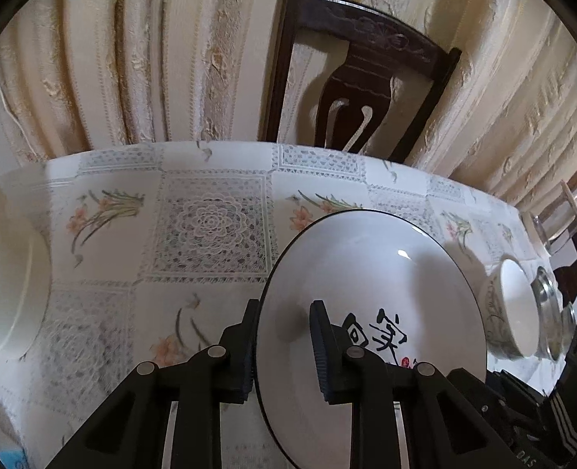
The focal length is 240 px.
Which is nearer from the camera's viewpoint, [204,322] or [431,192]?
[204,322]

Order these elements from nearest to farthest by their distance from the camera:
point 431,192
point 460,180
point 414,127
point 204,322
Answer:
1. point 204,322
2. point 431,192
3. point 414,127
4. point 460,180

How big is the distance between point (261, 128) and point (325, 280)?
0.467 m

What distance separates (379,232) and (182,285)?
0.141 metres

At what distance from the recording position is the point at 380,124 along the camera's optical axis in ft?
1.753

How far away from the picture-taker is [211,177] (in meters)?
0.196

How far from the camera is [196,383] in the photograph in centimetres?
6.0

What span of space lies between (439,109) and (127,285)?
0.586 m

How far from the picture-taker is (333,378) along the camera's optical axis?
2.71 inches

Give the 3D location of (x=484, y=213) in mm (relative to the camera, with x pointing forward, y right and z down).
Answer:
(307, 343, -42)

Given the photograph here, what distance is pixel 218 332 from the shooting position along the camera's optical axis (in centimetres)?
13.5

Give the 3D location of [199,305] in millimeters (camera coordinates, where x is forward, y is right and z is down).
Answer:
(141, -57, 45)

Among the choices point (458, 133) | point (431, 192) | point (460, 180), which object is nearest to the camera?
point (431, 192)

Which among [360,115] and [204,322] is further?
[360,115]

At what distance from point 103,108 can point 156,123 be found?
132 mm

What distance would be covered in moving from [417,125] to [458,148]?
0.117 m

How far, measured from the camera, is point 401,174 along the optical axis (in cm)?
25.8

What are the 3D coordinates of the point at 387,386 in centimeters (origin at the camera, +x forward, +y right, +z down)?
(5.9, 3.2, 4.8)

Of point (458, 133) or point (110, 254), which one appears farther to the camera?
point (458, 133)

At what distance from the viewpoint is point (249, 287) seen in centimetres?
15.6

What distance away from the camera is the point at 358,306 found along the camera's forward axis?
14.7cm

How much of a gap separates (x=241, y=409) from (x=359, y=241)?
5.25 inches

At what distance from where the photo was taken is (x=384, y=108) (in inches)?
17.80
